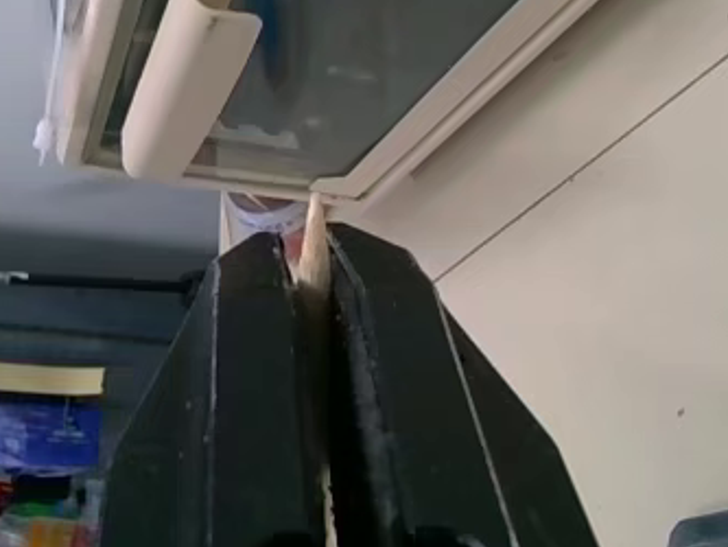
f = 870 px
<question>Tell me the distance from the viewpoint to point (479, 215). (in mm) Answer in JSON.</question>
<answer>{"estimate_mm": 462}</answer>
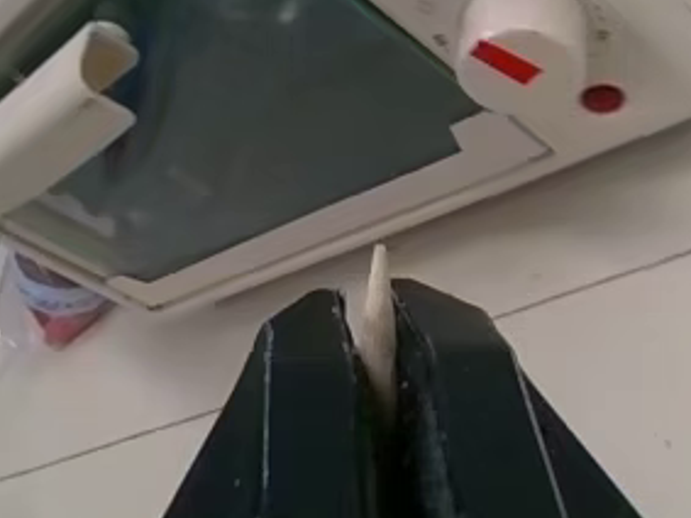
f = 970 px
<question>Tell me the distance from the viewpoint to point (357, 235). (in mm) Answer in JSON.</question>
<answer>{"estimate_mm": 403}</answer>
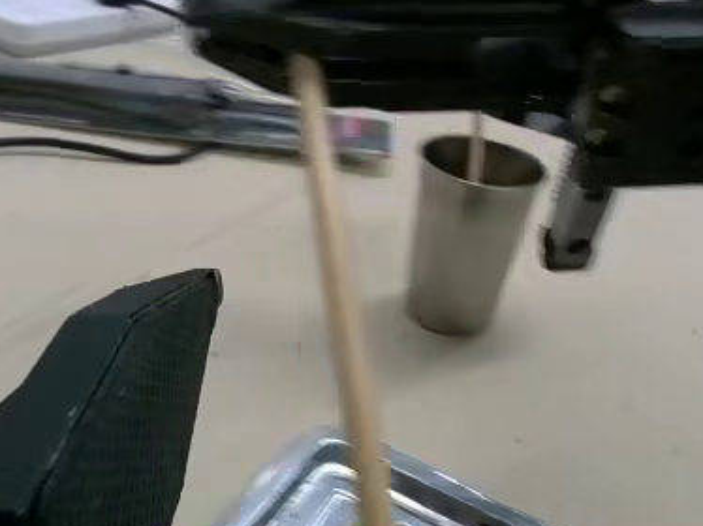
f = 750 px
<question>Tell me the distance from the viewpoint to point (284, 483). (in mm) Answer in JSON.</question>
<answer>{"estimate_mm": 263}</answer>
